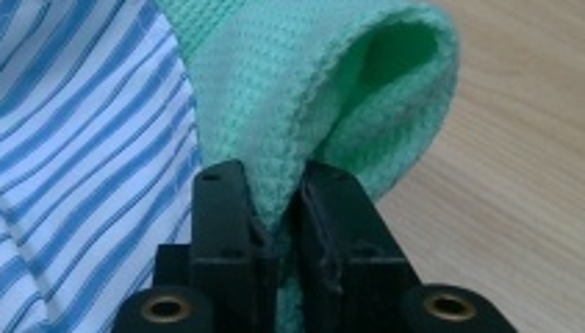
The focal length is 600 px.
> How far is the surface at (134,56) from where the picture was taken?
0.150 meters, roughly.
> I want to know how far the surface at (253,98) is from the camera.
Looks like 0.110 meters.
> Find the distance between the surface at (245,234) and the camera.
0.080 meters from the camera.
